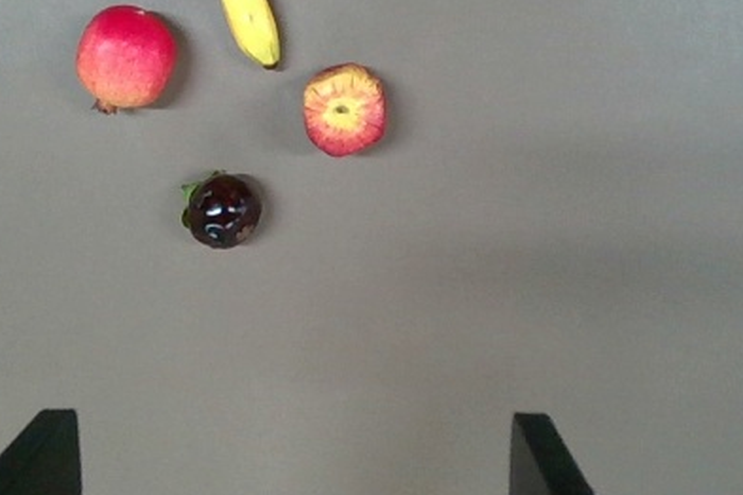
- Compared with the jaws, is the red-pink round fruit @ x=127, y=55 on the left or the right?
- left
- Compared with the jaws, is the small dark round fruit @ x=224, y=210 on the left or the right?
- left
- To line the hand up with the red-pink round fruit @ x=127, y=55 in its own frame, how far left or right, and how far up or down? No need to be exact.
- 6 inches left / 5 inches up
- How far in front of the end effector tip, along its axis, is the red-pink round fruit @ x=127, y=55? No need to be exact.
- about 16 inches
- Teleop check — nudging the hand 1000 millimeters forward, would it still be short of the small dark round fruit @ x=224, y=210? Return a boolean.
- false
